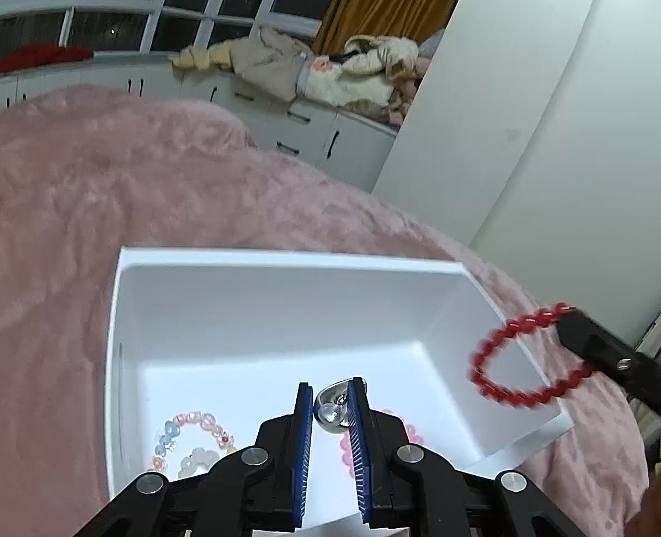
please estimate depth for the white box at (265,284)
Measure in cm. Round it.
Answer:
23
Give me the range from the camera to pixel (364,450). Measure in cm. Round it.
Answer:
8
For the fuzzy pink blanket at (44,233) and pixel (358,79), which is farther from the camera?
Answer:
pixel (358,79)
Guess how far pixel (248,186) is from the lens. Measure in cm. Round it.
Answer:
49
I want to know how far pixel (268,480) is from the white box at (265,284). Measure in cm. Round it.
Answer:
16
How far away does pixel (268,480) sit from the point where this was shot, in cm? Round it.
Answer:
7
